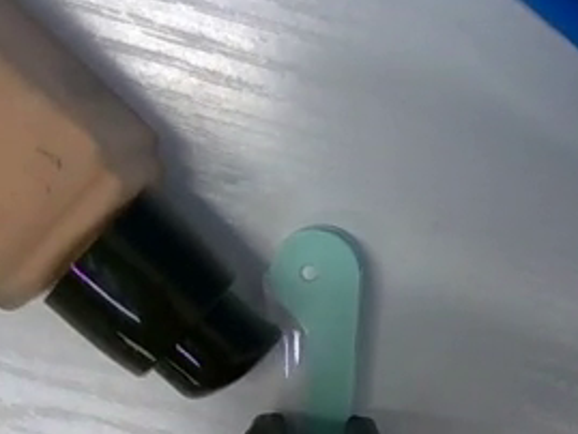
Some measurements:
Operator: What is the depth value of the spot at pixel (269, 396)? Measure in inches.
Robot: 5.8 inches
Operator: does the spot at pixel (188, 346) exceed 6 inches in distance from the camera
Robot: No
Operator: The spot at pixel (557, 125): more than 4 inches from the lens or not?
Robot: Yes
Operator: Estimate the camera's range to the spot at pixel (482, 218). Measure in inches.
Robot: 5.6 inches
Operator: Taking 6.4 inches as the threshold, is the spot at pixel (205, 265) beyond it from the camera?
Robot: No
